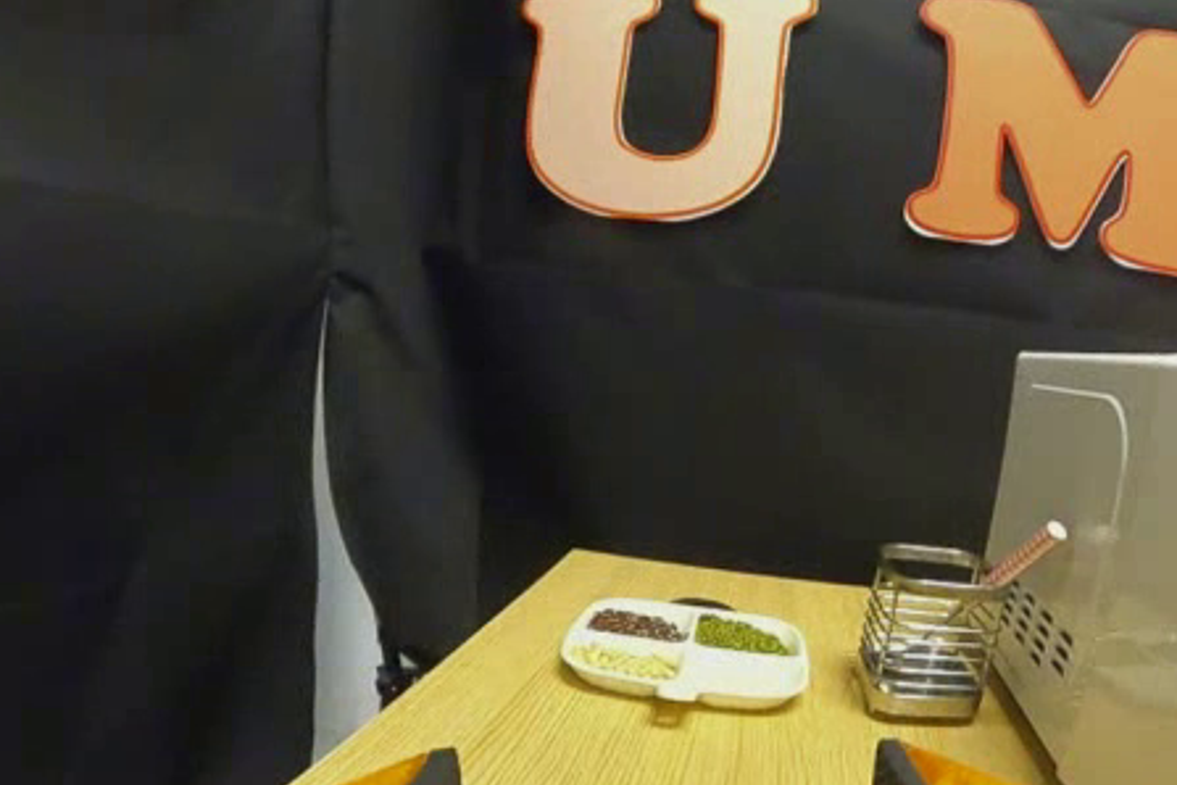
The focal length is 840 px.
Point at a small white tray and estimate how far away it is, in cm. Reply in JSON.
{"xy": [728, 678], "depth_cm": 49.8}
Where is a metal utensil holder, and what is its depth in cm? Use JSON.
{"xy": [928, 612], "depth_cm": 50.8}
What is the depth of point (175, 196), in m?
0.618
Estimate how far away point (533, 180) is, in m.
0.878
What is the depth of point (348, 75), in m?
0.853
